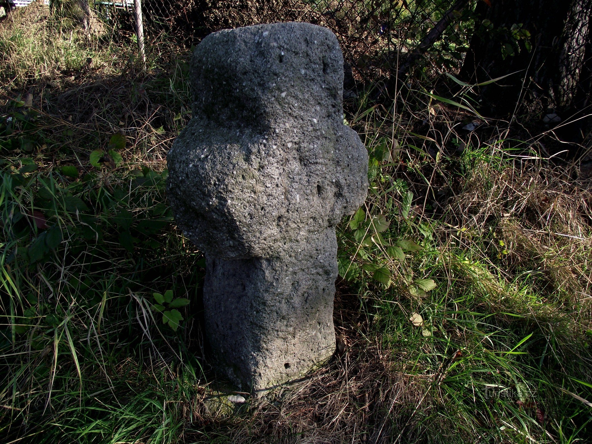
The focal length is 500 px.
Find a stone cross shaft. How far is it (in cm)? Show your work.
Location: (267, 194)
Edge pixels: (267, 26), (267, 387)
Apparent span = 387 - 26 = 361 px
Physical span ≈ 83.0 cm
Distance = focal length * physical span / apparent span = 500 * 83.0 / 361 = 115.0 cm
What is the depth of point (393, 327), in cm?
148.1
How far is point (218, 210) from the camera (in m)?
1.085
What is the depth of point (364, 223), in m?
1.540
